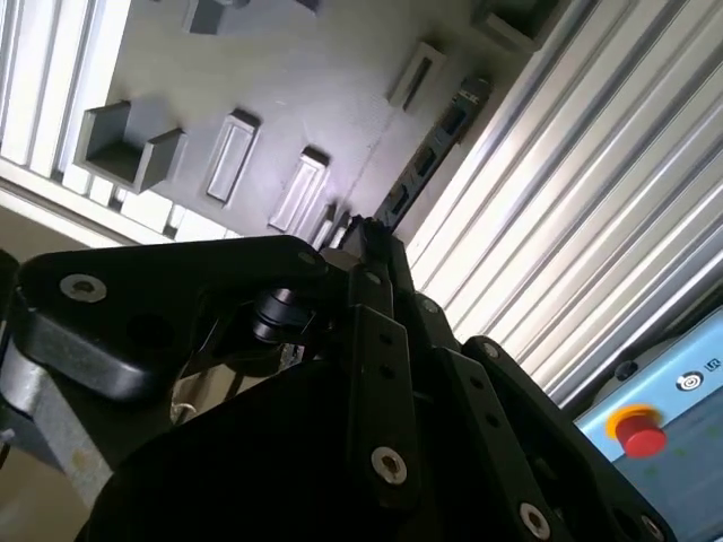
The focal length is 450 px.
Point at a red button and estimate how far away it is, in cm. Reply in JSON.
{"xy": [638, 434], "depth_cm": 30.1}
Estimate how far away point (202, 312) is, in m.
0.085
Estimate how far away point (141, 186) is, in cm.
25.3
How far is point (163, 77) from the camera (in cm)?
25.9
